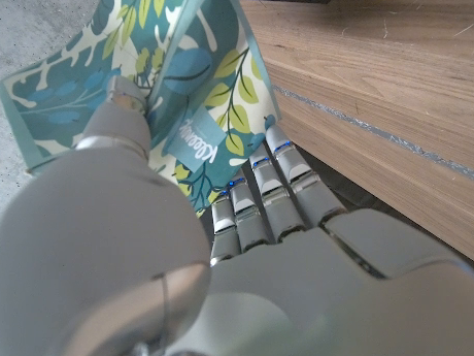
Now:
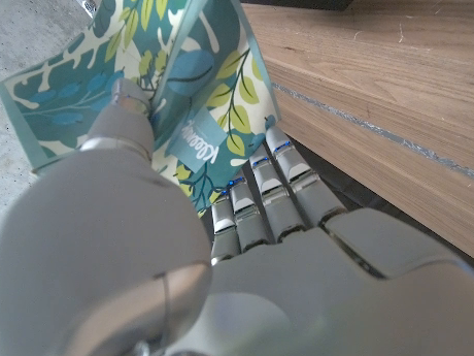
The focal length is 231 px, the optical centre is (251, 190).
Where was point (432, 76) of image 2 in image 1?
[415, 71]
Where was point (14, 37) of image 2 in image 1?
[2, 34]
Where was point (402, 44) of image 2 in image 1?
[387, 40]
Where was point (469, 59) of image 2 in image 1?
[449, 53]
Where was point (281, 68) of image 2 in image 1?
[273, 66]
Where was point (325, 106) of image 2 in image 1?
[315, 104]
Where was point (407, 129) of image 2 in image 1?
[394, 124]
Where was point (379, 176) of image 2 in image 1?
[369, 173]
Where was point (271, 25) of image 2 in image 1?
[262, 23]
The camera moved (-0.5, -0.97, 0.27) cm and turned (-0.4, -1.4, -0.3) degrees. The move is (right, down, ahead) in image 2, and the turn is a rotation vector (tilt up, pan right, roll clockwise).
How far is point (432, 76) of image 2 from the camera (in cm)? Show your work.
In image 1: (415, 71)
Lens distortion: small, but non-square pixels can throw off triangulation
Estimated depth ~ 24.4 cm
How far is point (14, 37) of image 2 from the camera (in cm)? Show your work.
In image 1: (2, 34)
Lens distortion: small, but non-square pixels can throw off triangulation
Estimated depth ~ 65.7 cm
